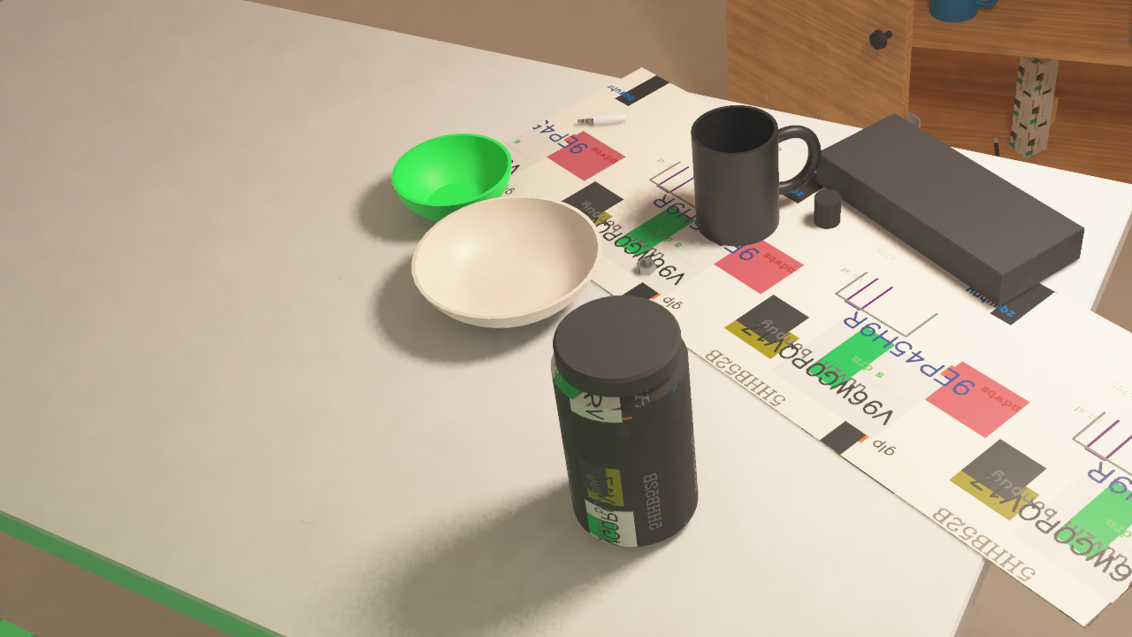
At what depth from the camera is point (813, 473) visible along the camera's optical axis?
37.14 inches

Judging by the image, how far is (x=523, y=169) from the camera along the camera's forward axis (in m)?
1.228

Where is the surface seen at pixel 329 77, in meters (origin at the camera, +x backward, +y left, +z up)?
(-1.376, 0.226, 0.230)

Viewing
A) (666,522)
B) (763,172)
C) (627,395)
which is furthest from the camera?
(763,172)

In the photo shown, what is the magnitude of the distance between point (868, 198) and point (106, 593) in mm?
1327

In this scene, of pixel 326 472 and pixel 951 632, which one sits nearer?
pixel 951 632

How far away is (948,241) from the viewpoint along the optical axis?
105.4 cm

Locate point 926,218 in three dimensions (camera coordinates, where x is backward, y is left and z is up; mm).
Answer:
(-1074, -269, 75)

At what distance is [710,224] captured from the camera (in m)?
1.118

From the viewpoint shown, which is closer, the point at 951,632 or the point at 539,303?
the point at 951,632

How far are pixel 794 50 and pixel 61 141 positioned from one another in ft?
4.023

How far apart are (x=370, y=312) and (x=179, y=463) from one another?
0.189 meters

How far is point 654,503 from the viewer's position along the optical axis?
883mm

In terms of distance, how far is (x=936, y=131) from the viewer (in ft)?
8.417

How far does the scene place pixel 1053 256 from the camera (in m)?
1.044

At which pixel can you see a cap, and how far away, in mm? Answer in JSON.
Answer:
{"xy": [827, 209], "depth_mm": 1112}

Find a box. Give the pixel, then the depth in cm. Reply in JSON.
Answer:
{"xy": [950, 208], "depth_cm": 108.0}

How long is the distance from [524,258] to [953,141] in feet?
5.243

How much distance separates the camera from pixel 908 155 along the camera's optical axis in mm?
1134
